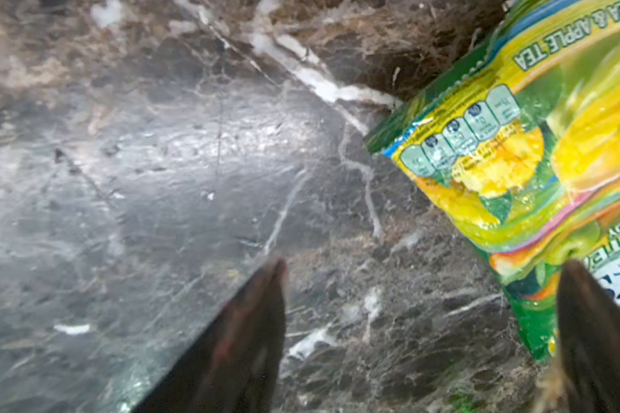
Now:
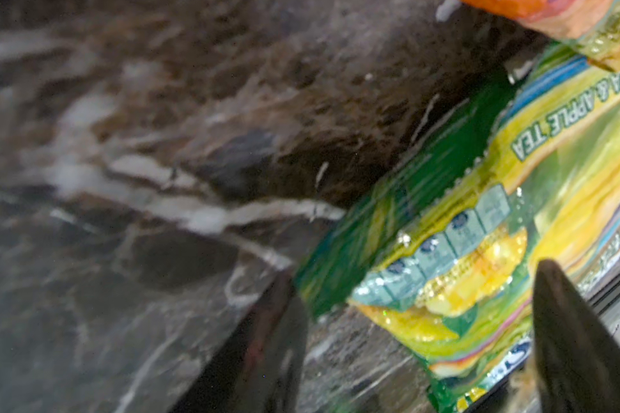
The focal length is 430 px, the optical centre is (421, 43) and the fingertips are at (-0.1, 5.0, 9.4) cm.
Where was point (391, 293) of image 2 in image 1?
[433, 164]
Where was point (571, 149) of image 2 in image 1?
[573, 66]
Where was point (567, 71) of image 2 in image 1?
[562, 1]
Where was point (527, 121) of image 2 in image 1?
[527, 40]
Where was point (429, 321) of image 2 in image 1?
[470, 200]
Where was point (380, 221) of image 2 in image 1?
[416, 105]
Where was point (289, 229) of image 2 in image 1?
[377, 114]
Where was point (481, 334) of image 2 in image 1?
[524, 227]
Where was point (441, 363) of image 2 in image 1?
[496, 255]
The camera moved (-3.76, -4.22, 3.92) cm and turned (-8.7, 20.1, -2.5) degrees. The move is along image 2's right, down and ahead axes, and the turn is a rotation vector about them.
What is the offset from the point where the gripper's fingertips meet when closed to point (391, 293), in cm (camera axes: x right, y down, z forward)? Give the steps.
Match in image 1: (433, 164)
Lens distortion: small
Corrected for the turn = (433, 164) rotated by (8.7, -20.1, 2.5) degrees = (275, 97)
Disparity in y = 97 - 293 = -196 px
Pixels from centre = 97 - 43 = 54 px
Depth = (focal length × move down - pixels from centre × move ahead) / disparity = (430 × (-4.22) - 54 × 3.92) / (-196) = (-1814.6 - 211.68) / (-196) = -2026.28 / (-196) = 10.3 cm
Right of the camera ≈ -0.7 cm
Down from the camera ≈ 5.6 cm
From the fingertips = (right, down, depth) - fingertips = (-0.7, 5.6, 10.3) - (-0.1, 5.0, 9.4) = (-0.6, 0.6, 0.9) cm
Would closing now pinch that exact spot? maybe
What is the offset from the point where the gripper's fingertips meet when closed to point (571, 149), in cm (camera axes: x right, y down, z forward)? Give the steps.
Match in image 1: (573, 66)
Lens distortion: small
Corrected for the turn = (573, 66) rotated by (8.7, -20.1, 2.5) degrees = (417, 4)
Disparity in x = 417 - 571 = -154 px
Pixels from centre = 417 - 421 = -4 px
Depth = (focal length × move right - pixels from centre × move ahead) / disparity = (430 × (-3.76) - (-4) × 3.92) / (-154) = (-1616.8 - (-15.68)) / (-154) = -1601.12 / (-154) = 10.4 cm
Right of the camera ≈ 3.6 cm
Down from the camera ≈ 2.4 cm
From the fingertips = (right, down, depth) - fingertips = (3.6, 2.4, 10.4) - (-0.1, 5.0, 9.4) = (3.7, -2.6, 1.0) cm
Would closing now pinch that exact spot? no
